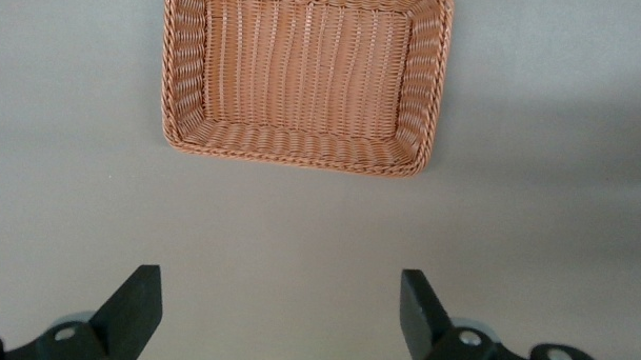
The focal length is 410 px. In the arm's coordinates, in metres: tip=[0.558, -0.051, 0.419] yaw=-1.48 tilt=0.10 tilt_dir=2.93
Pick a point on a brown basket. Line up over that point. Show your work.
Brown basket: pixel (300, 64)
Spot straight below the gripper: (308, 128)
Gap right in the image: about -0.009 m
Gap up in the image: about 0.088 m
Image right, in the arm's axes = (cos(yaw), sin(yaw)) = (cos(-1.48), sin(-1.48)) = (0.091, -0.996)
Image up, in the arm's axes = (-sin(yaw), cos(yaw)) = (0.996, 0.091)
Move = gap right * image right + gap up * image up = -0.009 * (0.091, -0.996) + 0.088 * (0.996, 0.091) = (0.087, 0.017) m
New position = tip + move = (0.558, -0.051) + (0.087, 0.017) = (0.645, -0.034) m
Distance to move = sqrt(0.087^2 + 0.017^2) = 0.089 m
Lined up already (within 0.02 m)? 0.089 >= 0.02, so no
